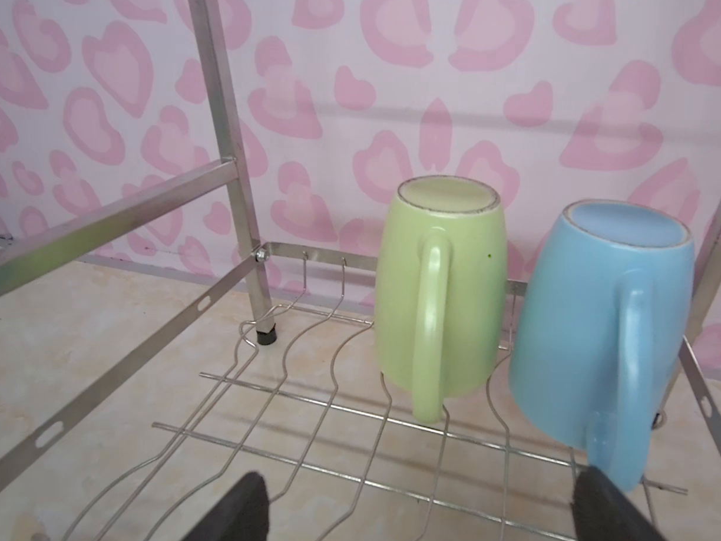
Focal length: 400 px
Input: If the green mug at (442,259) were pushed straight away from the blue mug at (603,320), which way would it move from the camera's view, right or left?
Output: Left
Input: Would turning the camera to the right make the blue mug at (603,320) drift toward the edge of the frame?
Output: No
